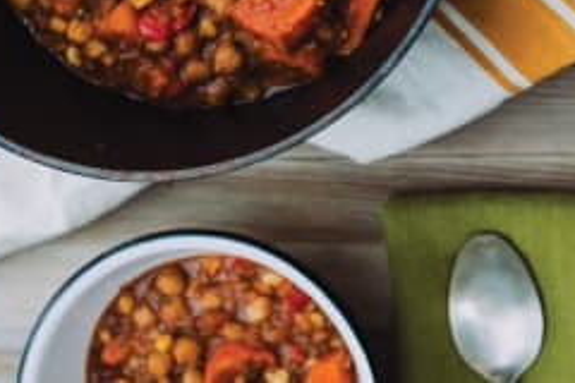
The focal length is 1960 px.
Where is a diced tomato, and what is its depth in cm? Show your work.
Location: (276, 13)
Endpoints: (231, 13), (317, 13)
Apparent span = 317 - 231 = 86 px
True span: about 3.1 cm
Distance = focal length * true span / apparent span = 1960 * 3.1 / 86 = 70.7 cm
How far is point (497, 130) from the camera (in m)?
0.774
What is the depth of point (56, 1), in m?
0.718
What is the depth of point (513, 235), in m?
0.765
